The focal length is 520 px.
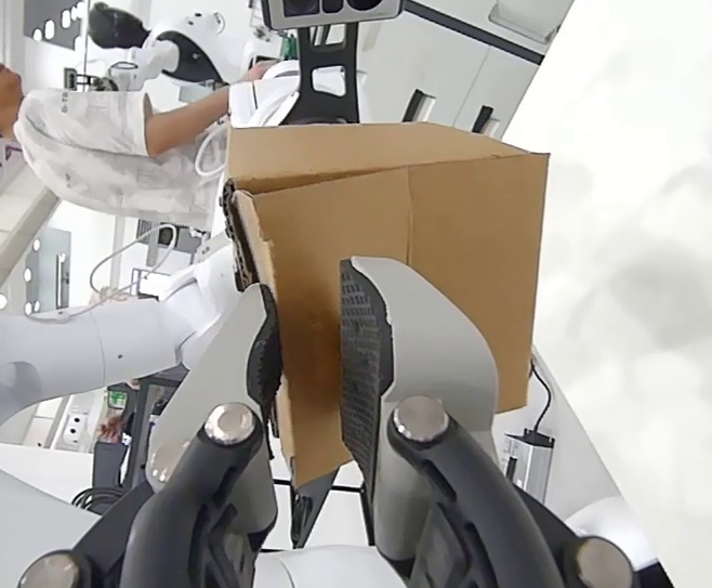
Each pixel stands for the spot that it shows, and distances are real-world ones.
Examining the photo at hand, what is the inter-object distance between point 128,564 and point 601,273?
46.7cm

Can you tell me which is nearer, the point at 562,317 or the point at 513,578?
the point at 513,578

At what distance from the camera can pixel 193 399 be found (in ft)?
0.30

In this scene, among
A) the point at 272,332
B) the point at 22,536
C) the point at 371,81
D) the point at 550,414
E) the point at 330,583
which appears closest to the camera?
the point at 272,332

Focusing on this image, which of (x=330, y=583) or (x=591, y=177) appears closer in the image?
(x=330, y=583)

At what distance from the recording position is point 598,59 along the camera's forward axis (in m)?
0.53

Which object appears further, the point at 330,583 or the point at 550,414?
the point at 550,414

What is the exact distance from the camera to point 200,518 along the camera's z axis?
0.07 meters

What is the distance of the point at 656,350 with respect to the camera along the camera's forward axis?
387 mm

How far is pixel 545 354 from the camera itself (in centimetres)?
50.5

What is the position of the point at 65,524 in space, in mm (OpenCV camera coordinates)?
(-203, 161, 356)

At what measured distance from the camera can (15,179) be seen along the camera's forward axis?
6093 mm

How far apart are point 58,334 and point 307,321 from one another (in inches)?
18.96

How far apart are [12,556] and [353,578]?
232 millimetres

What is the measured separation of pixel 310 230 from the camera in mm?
132

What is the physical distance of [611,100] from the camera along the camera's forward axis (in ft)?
1.62

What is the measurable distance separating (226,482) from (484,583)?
0.129ft

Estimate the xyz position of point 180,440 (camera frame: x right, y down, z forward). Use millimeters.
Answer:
(-29, 24, 86)

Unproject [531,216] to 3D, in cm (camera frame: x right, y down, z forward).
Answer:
(5.3, -2.3, 15.9)

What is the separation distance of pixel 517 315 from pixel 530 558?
0.11 metres

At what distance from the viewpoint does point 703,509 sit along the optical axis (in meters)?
0.32

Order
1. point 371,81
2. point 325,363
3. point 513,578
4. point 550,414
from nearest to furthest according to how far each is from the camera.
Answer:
point 513,578
point 325,363
point 371,81
point 550,414

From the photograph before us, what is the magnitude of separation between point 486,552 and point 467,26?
3.162ft
